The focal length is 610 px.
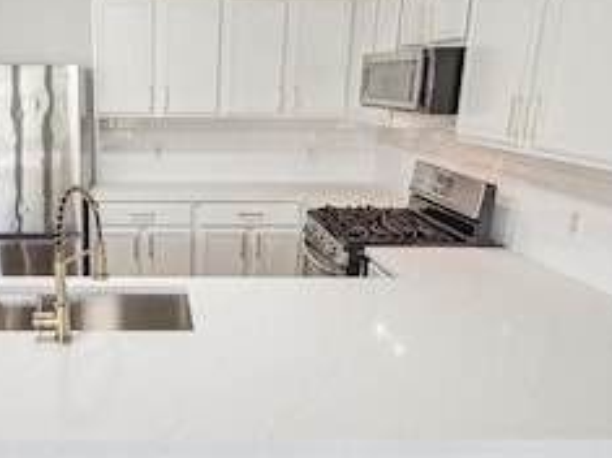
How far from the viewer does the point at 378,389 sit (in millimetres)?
1517

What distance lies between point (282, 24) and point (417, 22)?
3.67 feet

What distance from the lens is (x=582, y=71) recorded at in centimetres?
206

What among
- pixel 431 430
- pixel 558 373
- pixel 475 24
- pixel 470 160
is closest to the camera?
pixel 431 430

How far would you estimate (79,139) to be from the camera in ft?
11.9

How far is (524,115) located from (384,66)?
110 centimetres

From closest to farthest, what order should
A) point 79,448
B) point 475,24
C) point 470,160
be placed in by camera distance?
point 79,448, point 475,24, point 470,160

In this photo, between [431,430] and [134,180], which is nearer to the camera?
[431,430]

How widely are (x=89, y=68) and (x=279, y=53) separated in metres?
1.22

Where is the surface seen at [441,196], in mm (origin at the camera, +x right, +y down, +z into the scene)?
(616, -159, 3390)

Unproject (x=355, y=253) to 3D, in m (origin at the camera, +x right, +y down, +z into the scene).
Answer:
(0.17, 0.12, 2.90)

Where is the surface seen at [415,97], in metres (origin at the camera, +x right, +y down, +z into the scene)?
(0.42, -0.56, 2.87)

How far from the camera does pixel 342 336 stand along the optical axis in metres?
1.81

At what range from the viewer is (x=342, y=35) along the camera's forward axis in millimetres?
4053

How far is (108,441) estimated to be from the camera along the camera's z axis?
3.83 feet

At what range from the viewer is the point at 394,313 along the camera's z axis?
2.04 meters

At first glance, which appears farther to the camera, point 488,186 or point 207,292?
point 488,186

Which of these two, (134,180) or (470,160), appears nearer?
(470,160)

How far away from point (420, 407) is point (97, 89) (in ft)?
10.1

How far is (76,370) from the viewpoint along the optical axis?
56.5 inches

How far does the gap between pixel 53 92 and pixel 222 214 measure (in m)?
1.31

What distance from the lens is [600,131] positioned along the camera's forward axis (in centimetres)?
199

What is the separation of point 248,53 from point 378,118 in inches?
35.6
